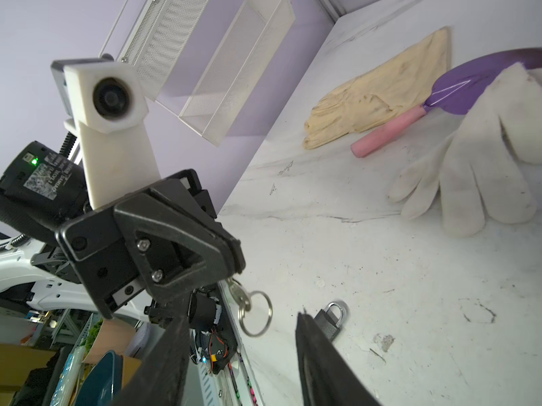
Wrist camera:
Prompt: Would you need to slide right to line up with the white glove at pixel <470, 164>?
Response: Yes

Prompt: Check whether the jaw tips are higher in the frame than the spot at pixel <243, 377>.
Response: Yes

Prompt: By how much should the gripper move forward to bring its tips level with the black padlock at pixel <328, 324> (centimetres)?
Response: 12.8 cm

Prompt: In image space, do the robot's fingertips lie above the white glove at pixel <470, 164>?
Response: No

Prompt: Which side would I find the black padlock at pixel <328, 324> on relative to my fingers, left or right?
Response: Right

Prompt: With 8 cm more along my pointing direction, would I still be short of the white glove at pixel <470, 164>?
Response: Yes

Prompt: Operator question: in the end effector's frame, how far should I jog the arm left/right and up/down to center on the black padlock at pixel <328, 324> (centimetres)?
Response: 11.6 cm right / 18.1 cm down

